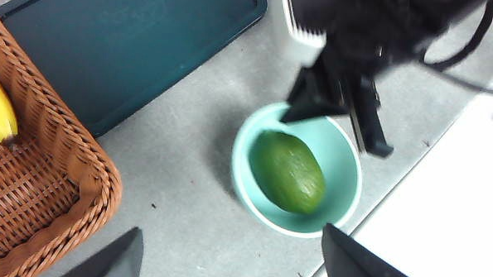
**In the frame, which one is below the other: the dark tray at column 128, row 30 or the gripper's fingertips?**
the gripper's fingertips

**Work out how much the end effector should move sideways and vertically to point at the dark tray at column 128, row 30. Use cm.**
left: 11.3 cm, up: 4.6 cm

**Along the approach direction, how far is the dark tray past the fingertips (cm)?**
31.5 cm

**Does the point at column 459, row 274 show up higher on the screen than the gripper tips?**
no

